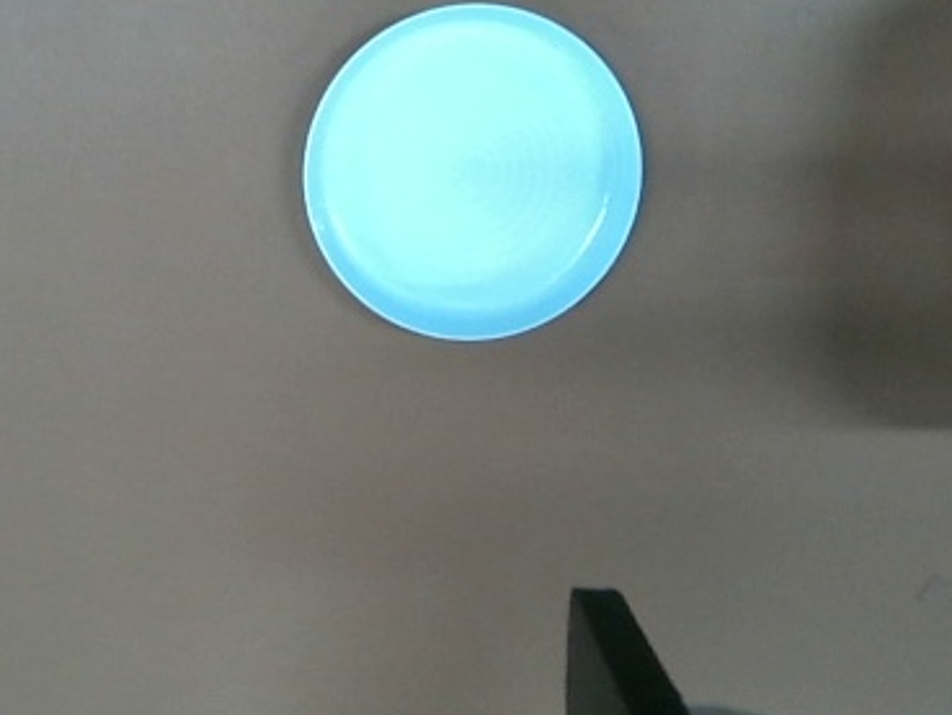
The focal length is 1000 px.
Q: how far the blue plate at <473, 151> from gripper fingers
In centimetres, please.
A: Approx. 42.8 cm.
